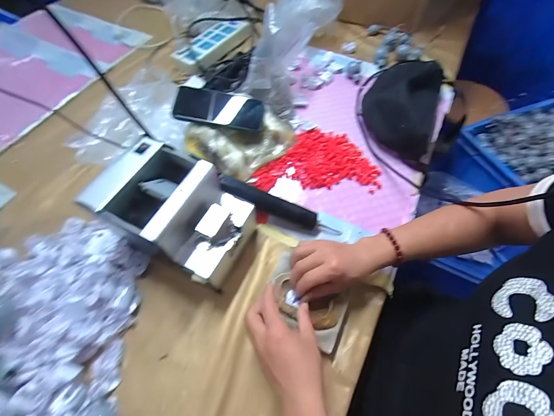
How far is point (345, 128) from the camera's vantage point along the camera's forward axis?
0.598 metres

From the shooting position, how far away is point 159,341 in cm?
39.3

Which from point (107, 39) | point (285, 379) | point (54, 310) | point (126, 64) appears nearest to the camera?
point (285, 379)

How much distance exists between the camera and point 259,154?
0.532 metres

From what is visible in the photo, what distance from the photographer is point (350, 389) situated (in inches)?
14.24

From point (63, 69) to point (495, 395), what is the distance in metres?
1.133

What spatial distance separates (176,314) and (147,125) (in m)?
0.334

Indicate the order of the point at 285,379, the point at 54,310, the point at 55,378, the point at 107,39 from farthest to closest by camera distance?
1. the point at 107,39
2. the point at 54,310
3. the point at 55,378
4. the point at 285,379

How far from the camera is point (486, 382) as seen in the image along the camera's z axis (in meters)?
0.190

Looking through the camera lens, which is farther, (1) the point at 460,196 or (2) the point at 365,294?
(1) the point at 460,196

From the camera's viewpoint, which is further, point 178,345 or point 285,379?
point 178,345

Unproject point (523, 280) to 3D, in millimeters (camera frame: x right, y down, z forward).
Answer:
(189, 55, 211)

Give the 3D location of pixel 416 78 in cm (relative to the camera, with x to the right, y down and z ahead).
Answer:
(28.1, -26.2, 55.5)

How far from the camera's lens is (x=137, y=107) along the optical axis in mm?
527

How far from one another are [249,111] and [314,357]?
43.3 centimetres

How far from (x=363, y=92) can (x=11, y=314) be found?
0.738 m

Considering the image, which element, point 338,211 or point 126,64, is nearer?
point 338,211

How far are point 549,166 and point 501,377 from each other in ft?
2.824

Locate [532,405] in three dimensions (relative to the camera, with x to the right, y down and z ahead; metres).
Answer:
(0.154, 0.119, 0.166)

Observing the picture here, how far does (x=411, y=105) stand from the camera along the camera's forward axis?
58.2 cm

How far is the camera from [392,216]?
491 millimetres

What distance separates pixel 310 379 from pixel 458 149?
0.899 meters

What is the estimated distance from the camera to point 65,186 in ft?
1.783
